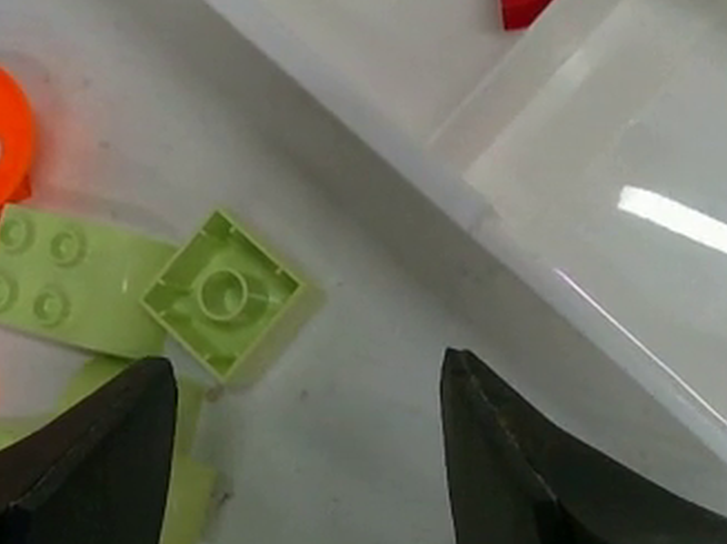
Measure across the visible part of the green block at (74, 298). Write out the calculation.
Real size ≈ 3.1 cm
Opposite edges: (65, 342), (92, 223)
Apparent size = √((92 - 65)² + (342 - 223)²) = 122 px
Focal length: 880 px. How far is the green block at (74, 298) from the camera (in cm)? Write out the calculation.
Distance = focal length · real size / apparent size = 880 · 3.1 / 122 = 22.4 cm
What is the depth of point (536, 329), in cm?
21.5
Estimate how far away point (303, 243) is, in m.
0.232
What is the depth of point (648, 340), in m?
0.206
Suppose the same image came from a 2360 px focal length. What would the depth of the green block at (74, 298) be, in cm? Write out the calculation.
Distance = focal length · real size / apparent size = 2360 · 3.1 / 122 = 60.0 cm
